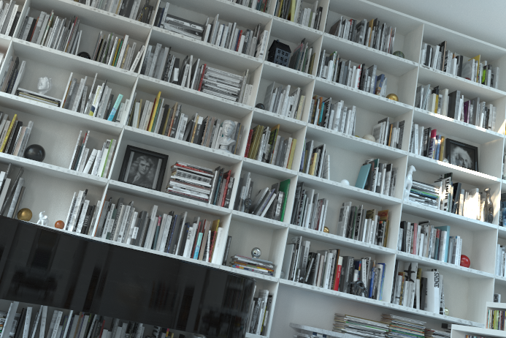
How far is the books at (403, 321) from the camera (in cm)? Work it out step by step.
Edges: (380, 318), (425, 325)
Physical span ≈ 33.2 cm
Apparent span = √((425 - 380)² + (325 - 318)²) = 46 px
Focal length ≈ 650 px
Depth = focal length × physical span / apparent span = 650 × 33.2 / 46 = 469.1 cm
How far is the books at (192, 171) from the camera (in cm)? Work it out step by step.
Edges: (171, 167), (213, 174)
Physical span ≈ 30.3 cm
Apparent span = √((213 - 171)² + (174 - 167)²) = 43 px
Depth = focal length × physical span / apparent span = 650 × 30.3 / 43 = 458.0 cm
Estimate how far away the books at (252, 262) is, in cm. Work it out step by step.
Edges: (231, 258), (274, 266)
Physical span ≈ 30.1 cm
Apparent span = √((274 - 231)² + (266 - 258)²) = 44 px
Depth = focal length × physical span / apparent span = 650 × 30.1 / 44 = 444.7 cm
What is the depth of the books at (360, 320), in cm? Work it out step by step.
Edges: (334, 317), (381, 322)
Physical span ≈ 34.2 cm
Apparent span = √((381 - 334)² + (322 - 317)²) = 47 px
Depth = focal length × physical span / apparent span = 650 × 34.2 / 47 = 473.0 cm
